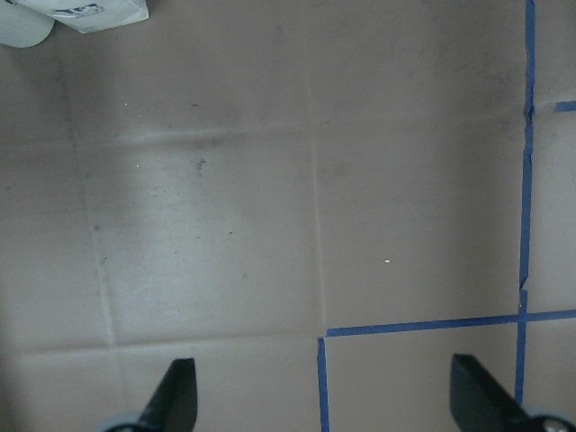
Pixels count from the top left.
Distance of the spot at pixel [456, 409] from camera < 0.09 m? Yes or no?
no
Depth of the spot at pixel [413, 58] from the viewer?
0.43 m
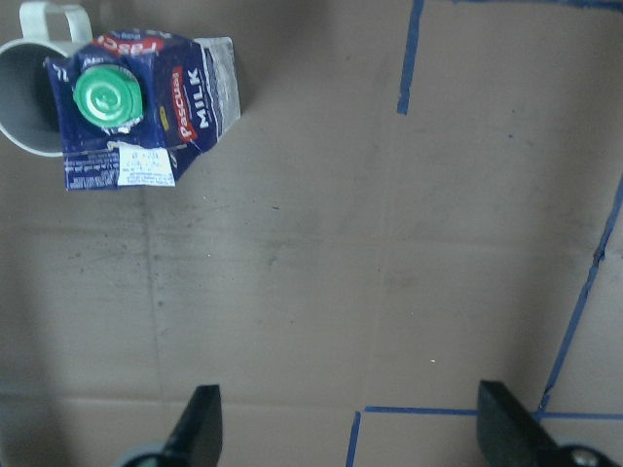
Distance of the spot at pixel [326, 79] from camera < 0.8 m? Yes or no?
yes
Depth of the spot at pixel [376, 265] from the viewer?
0.49 m
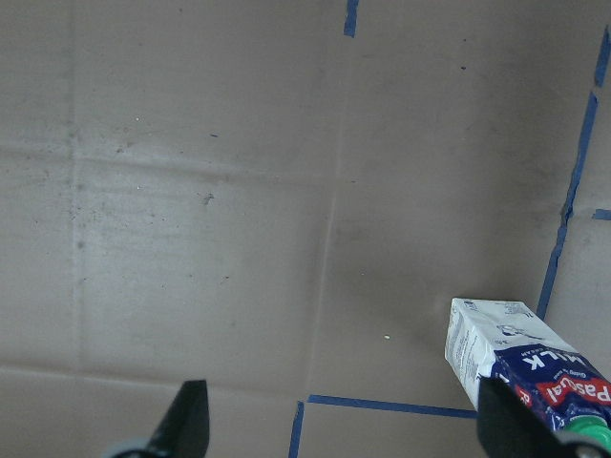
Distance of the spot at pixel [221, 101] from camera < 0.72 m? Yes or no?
yes
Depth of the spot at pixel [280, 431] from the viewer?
0.50 m
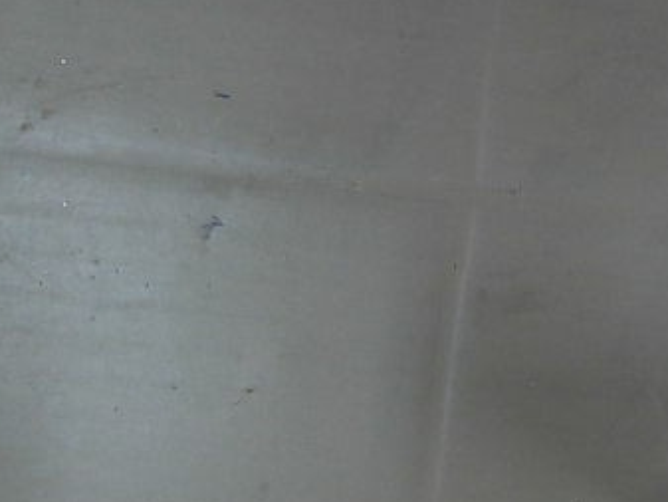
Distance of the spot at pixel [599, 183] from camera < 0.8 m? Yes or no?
yes
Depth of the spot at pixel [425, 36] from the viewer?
0.42 m
